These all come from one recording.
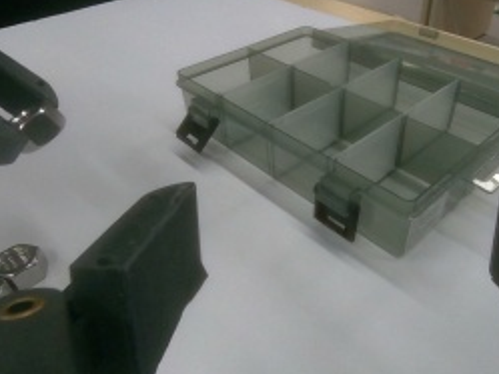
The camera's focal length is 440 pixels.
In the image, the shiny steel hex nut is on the left.
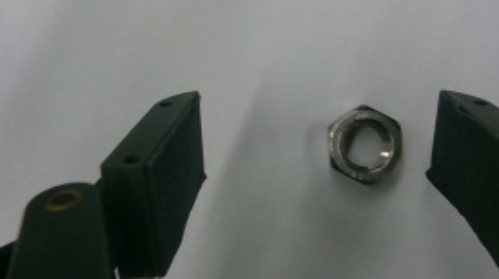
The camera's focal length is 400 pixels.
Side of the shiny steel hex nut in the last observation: right.
